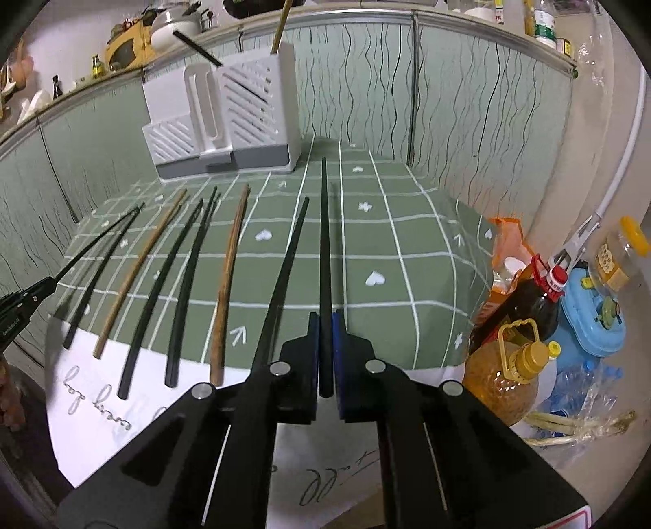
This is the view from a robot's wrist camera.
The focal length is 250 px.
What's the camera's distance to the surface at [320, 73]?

~49.3 cm

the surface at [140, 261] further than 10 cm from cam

Yes

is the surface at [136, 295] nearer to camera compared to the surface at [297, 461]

No

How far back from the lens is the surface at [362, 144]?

~60.4 cm

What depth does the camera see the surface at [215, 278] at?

~19.6 cm

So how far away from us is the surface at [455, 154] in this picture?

~52.4 cm

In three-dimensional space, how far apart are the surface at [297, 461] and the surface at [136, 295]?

~19.7 cm

